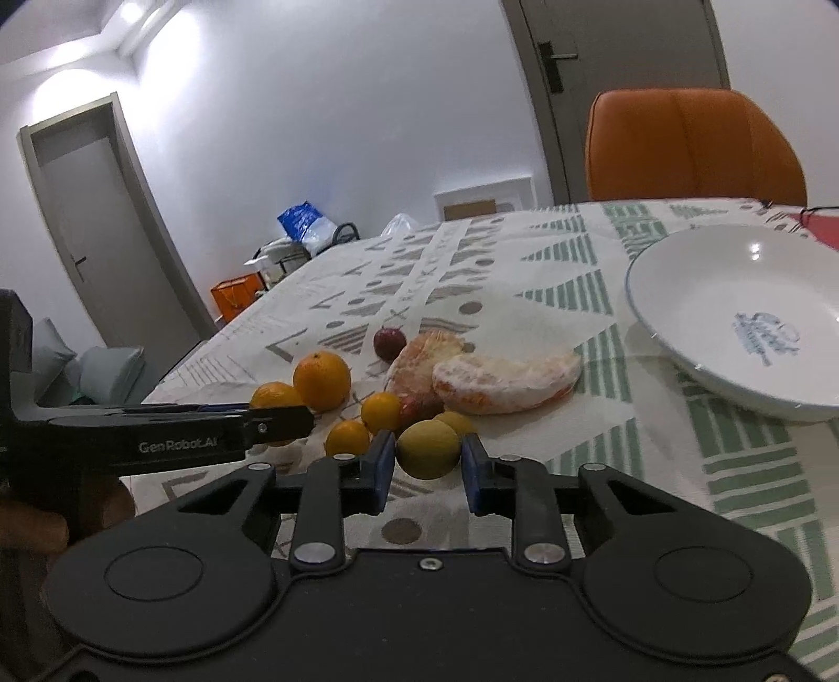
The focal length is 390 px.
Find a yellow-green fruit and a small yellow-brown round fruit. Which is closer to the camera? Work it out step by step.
Yellow-green fruit: pixel (426, 446), depth ≈ 12.7 cm
Small yellow-brown round fruit: pixel (380, 411), depth ≈ 21.8 cm
Comparison: 12.7 < 21.8
Closer: yellow-green fruit
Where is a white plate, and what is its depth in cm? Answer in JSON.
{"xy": [741, 301], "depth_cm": 21.4}
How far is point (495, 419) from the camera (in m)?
0.21
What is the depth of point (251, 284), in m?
2.31
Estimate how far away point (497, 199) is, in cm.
164.0
